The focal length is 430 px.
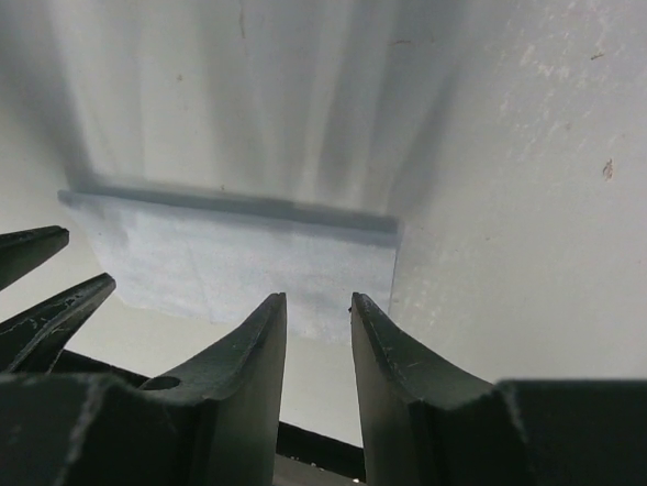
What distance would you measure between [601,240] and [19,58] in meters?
0.20

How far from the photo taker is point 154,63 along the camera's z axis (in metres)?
0.14

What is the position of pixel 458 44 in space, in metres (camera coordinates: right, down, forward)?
(0.036, -0.052, 0.114)

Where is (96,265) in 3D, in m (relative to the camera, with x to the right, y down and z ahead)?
(-0.113, 0.011, 0.212)

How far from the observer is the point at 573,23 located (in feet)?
0.34

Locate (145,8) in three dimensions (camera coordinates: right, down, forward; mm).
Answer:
(-53, -70, 127)

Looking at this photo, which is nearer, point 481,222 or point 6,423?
point 6,423

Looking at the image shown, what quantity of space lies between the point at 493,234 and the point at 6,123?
0.19m

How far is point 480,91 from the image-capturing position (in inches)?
4.70

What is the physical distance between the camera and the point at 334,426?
0.831ft

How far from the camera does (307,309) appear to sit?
0.634 ft

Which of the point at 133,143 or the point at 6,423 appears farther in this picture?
the point at 133,143

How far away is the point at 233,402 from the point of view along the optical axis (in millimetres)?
62

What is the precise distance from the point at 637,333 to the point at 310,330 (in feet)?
0.43

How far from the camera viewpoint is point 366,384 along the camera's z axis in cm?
10.0

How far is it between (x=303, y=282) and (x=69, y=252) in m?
0.12

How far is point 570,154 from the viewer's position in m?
0.12

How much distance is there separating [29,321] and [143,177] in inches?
2.55

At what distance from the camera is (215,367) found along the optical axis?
8.3 centimetres

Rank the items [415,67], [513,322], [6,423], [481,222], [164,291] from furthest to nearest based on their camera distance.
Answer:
1. [164,291]
2. [513,322]
3. [481,222]
4. [415,67]
5. [6,423]

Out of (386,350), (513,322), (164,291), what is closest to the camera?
(386,350)

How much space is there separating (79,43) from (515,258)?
0.16m
